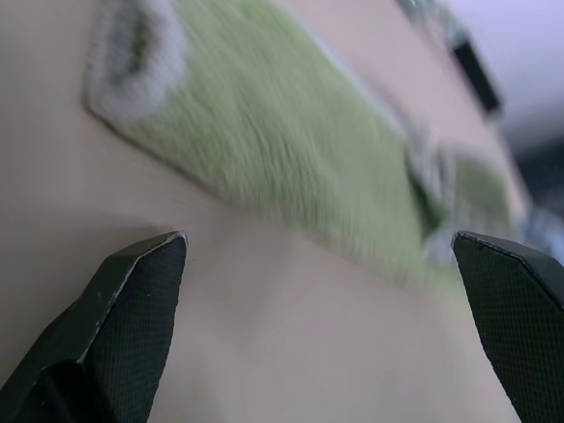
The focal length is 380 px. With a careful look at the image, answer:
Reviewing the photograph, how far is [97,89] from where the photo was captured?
9.6cm

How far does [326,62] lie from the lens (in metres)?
0.197

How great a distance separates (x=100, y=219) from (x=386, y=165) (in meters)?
0.158

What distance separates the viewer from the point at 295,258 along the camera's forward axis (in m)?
0.134

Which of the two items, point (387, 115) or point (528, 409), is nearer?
point (528, 409)

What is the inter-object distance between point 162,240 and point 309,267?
0.214ft

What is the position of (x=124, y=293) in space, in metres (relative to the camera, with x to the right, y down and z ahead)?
(-0.027, 0.014, 0.066)

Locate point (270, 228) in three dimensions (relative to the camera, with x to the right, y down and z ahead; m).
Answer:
(-0.004, 0.006, 0.127)

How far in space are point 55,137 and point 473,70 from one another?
0.811 meters

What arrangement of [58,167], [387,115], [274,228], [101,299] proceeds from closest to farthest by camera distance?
[101,299] < [58,167] < [274,228] < [387,115]

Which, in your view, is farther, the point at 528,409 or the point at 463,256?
the point at 463,256

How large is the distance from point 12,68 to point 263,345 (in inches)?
3.72

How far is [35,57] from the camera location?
0.089m

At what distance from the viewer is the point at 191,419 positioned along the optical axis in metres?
0.086

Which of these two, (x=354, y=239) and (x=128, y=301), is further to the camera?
(x=354, y=239)

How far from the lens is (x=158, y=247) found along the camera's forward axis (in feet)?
0.268

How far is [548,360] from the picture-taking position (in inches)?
2.50

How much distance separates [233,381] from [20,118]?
0.265ft

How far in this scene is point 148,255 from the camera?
0.252 ft

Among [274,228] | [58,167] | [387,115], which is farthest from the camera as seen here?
[387,115]

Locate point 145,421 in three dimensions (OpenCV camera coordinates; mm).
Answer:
(-26, 40, 71)

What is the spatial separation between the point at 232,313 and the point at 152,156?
48 millimetres

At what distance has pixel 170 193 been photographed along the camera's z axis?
0.103 m
